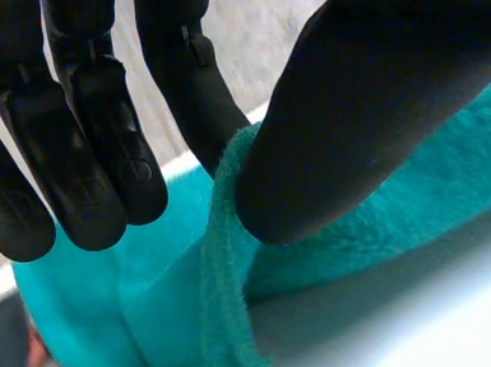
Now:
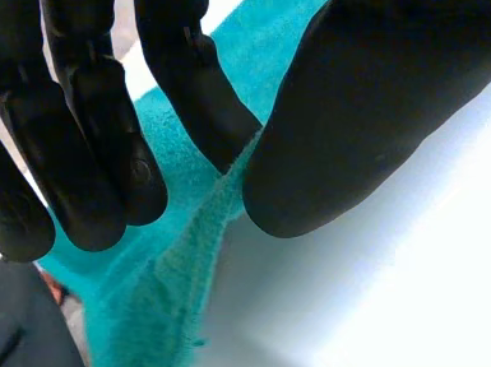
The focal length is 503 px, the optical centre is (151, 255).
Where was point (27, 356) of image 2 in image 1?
out of view
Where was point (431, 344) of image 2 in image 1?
out of view
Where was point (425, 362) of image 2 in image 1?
out of view
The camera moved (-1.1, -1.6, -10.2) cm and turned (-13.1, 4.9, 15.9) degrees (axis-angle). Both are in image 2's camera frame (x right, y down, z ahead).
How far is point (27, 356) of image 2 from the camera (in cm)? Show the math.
Same point in image 1: out of view, so can't triangulate
Depth by eye: about 34.0 cm
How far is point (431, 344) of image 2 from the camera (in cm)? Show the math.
Same point in image 1: out of view, so can't triangulate
Depth by eye: about 21.7 cm
